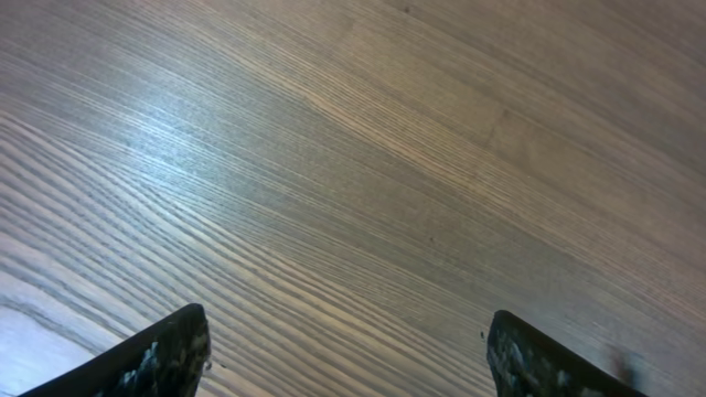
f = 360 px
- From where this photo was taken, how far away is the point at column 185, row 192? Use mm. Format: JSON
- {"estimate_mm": 270}
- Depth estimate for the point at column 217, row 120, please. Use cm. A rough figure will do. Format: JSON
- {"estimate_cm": 29}
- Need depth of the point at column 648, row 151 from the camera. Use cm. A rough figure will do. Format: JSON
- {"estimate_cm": 37}
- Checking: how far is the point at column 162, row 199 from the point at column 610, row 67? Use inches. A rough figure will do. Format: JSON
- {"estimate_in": 18}
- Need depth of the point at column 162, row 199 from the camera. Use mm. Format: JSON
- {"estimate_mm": 266}
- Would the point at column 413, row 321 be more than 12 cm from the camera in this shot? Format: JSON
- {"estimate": true}
